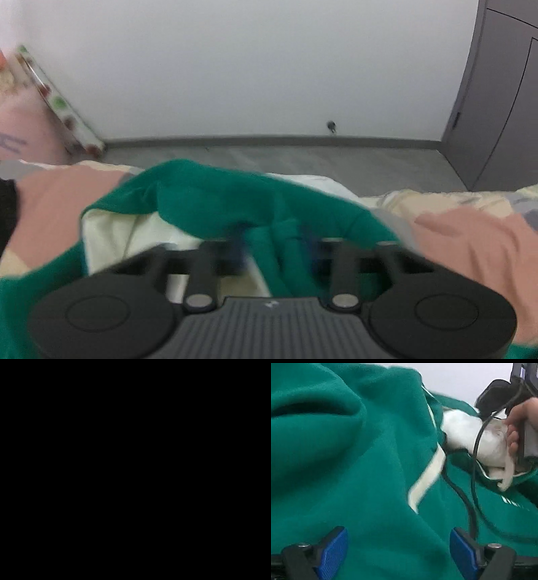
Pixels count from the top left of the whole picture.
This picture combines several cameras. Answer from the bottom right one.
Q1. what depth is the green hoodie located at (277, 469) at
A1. 5.3 inches

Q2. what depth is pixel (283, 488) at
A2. 5.6 inches

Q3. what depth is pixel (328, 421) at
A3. 6.6 inches

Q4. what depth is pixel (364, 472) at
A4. 7.1 inches

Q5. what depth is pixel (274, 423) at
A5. 5.2 inches

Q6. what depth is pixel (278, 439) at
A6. 5.2 inches

